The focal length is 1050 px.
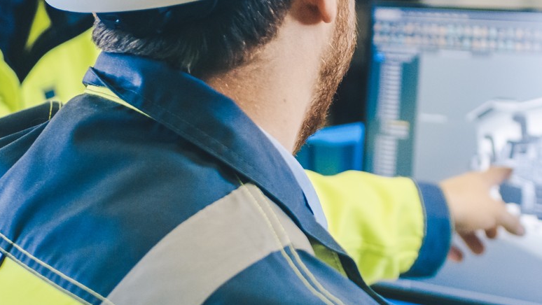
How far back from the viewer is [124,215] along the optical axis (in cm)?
66

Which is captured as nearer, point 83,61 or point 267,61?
point 267,61

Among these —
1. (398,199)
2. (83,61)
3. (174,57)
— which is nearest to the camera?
(174,57)

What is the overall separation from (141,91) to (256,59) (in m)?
0.10

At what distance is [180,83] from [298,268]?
171 mm

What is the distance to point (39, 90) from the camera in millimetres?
1495

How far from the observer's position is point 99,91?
0.79 m

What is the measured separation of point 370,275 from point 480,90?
10.9 inches

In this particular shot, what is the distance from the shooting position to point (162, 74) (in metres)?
0.75

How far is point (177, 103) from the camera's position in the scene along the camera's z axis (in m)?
0.73

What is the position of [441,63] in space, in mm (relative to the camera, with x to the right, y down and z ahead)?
(214, -112, 1308)

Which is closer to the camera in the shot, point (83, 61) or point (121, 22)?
point (121, 22)

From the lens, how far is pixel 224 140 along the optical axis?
717 millimetres

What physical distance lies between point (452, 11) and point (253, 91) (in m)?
0.57

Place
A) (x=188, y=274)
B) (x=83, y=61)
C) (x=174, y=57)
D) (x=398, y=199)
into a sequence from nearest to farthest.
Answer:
(x=188, y=274) → (x=174, y=57) → (x=398, y=199) → (x=83, y=61)

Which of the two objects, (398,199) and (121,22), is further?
(398,199)

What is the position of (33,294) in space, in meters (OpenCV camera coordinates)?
(-0.15, 0.09, 0.68)

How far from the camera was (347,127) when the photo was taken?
175cm

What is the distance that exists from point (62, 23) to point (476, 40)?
23.2 inches

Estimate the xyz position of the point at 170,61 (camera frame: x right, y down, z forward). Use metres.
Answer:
(-0.07, -0.07, 0.78)

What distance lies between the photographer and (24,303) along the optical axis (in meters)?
0.68

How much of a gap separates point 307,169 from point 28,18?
0.48 meters

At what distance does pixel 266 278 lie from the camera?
623 millimetres
